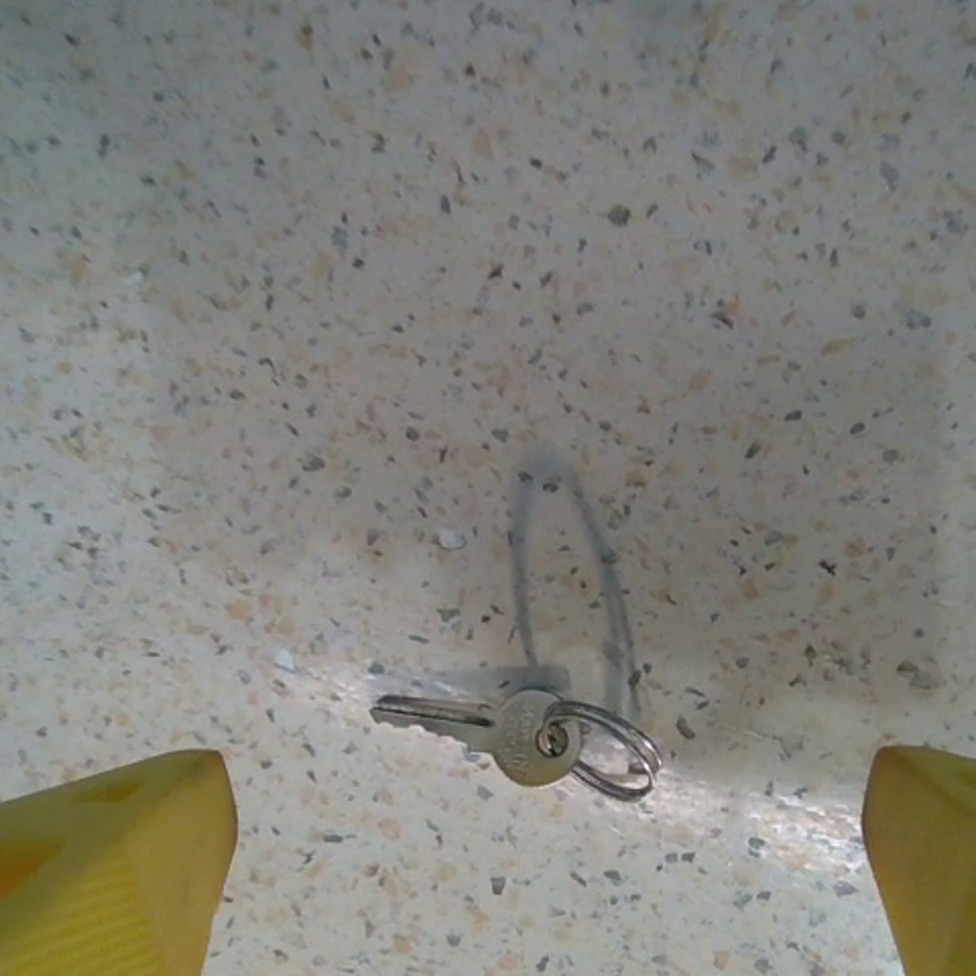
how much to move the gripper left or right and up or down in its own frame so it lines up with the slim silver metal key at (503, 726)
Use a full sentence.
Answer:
The sideways and vertical offset from the gripper's axis to the slim silver metal key at (503, 726) is 0.7 cm to the left and 2.5 cm down.
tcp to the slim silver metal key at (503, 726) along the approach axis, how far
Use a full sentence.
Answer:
The forward distance from the fingertips along the gripper's pointing direction to the slim silver metal key at (503, 726) is 3.9 cm.
